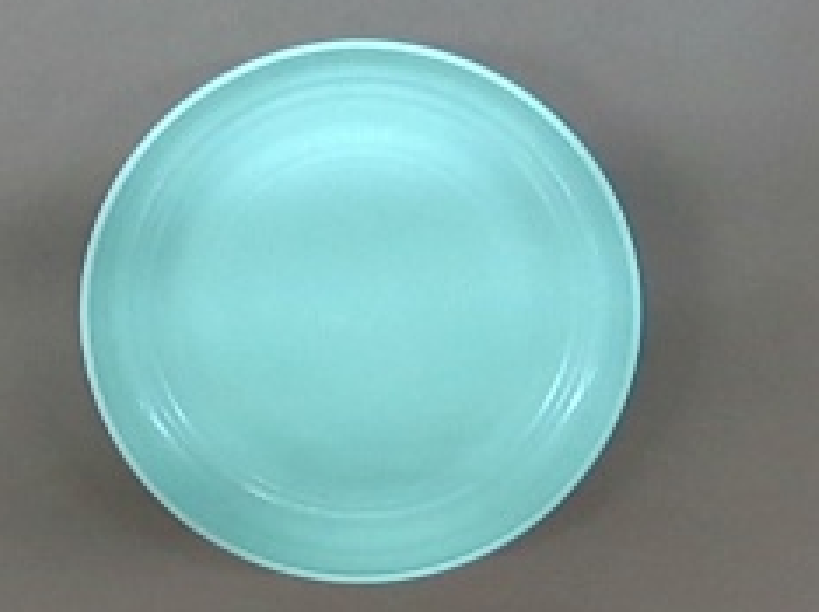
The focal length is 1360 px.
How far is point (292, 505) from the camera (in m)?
0.522
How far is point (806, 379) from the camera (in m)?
0.516
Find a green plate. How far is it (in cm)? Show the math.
Pixel: (369, 295)
Edges: (82, 312), (638, 312)
Size in the image = 638 − 82 = 556 px
Actual size ≈ 19.8 cm
Depth = focal length × actual size / size in the image = 1360 × 19.8 / 556 = 48.4 cm
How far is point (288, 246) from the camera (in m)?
0.497
